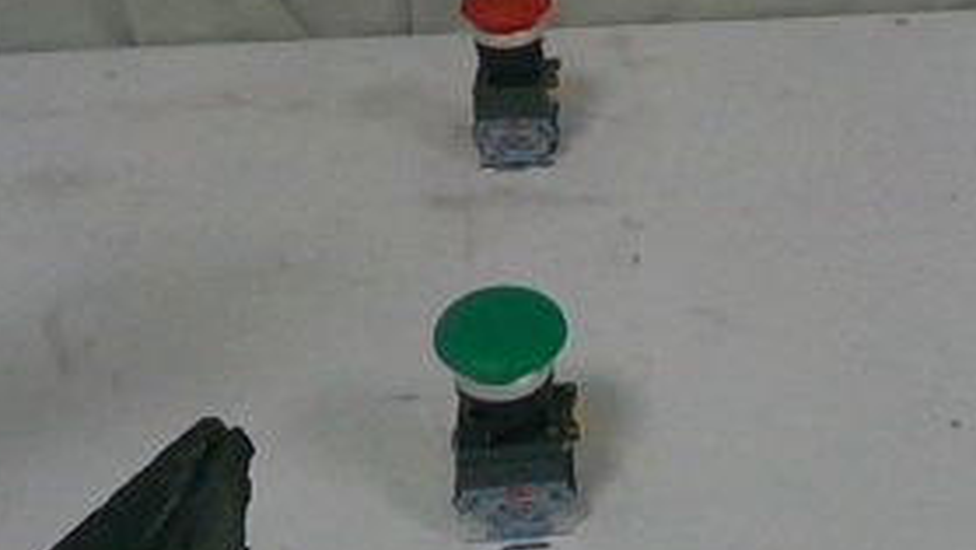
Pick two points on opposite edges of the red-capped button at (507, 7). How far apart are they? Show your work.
True size ≈ 3.6 cm
Edges: (463, 7), (550, 7)
Size in pixels = 550 − 463 = 87 px
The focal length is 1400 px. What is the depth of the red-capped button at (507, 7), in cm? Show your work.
Depth = focal length × true size ÷ size in pixels = 1400 × 3.6 ÷ 87 = 57.9 cm
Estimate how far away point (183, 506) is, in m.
0.093
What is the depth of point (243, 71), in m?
0.687
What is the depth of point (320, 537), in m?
0.432
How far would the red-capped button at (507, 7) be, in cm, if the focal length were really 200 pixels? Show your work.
Depth = focal length × true size ÷ size in pixels = 200 × 3.6 ÷ 87 = 8.3 cm
